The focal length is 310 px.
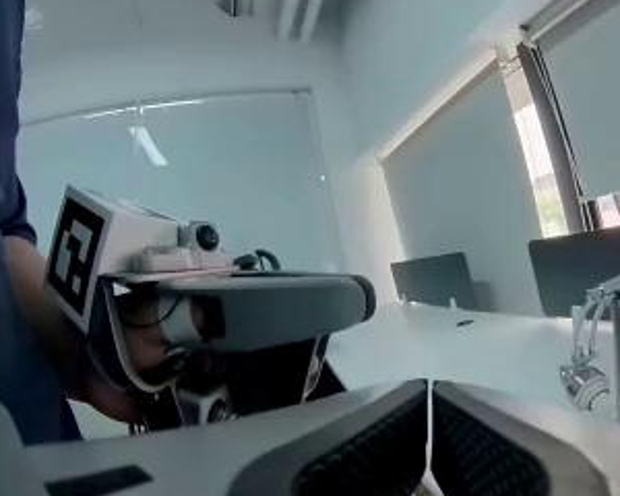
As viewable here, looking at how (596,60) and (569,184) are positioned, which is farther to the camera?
(569,184)

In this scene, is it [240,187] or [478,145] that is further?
[240,187]

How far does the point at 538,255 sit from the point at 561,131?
0.460m

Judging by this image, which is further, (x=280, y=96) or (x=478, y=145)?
(x=280, y=96)

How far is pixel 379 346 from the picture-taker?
1081 mm

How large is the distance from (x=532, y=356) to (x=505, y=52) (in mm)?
1119

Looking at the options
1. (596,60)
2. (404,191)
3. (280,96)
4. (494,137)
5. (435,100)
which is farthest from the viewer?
(280,96)

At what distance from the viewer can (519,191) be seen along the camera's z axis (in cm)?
94.4

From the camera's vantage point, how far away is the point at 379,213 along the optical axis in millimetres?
2107

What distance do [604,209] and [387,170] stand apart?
55.89 inches

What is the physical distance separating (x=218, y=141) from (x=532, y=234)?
187.7 centimetres

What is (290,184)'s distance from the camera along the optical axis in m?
2.074

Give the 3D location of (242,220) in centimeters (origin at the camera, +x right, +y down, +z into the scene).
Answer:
(-41.5, -16.8, 202.7)

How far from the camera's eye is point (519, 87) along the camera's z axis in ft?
2.971

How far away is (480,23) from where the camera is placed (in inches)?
31.48

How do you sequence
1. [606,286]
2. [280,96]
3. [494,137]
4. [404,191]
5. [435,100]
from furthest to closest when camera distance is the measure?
[280,96]
[404,191]
[435,100]
[494,137]
[606,286]

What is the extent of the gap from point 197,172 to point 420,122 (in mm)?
1370

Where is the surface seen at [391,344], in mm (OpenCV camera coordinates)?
(270, 344, 1059)

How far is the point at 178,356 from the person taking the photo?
0.184m

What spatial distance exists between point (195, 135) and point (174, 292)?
2.093 m

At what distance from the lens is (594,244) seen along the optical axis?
52.0cm

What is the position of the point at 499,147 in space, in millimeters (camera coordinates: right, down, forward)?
(704, -399, 1007)

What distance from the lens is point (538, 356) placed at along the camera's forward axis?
1.821 ft
